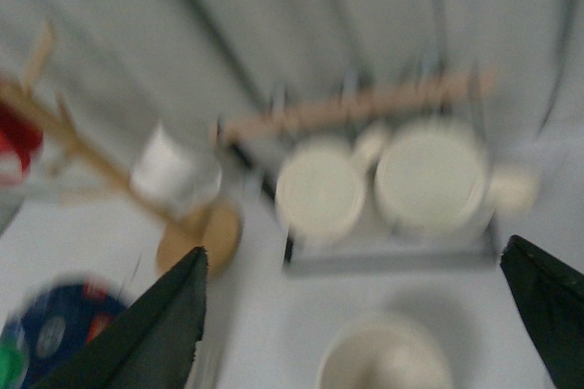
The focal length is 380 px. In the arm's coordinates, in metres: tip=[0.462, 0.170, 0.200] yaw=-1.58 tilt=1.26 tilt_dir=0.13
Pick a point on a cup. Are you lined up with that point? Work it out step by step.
Cup: at (385, 355)
Going straight down, the gripper lands: below the image
Gap right in the image: about -0.043 m
Gap up in the image: about 0.031 m
Image right, in the arm's axes = (cos(yaw), sin(yaw)) = (cos(-1.58), sin(-1.58)) = (-0.009, -1.000)
Image up, in the arm's axes = (-sin(yaw), cos(yaw)) = (1.000, -0.009)
Move = gap right * image right + gap up * image up = -0.043 * (-0.009, -1.000) + 0.031 * (1.000, -0.009) = (0.031, 0.043) m
New position = tip + move = (0.462, 0.170) + (0.031, 0.043) = (0.493, 0.213) m
Distance to move = sqrt(0.031^2 + 0.043^2) = 0.053 m
Lined up (within 0.02 m)? 0.053 >= 0.02, so no
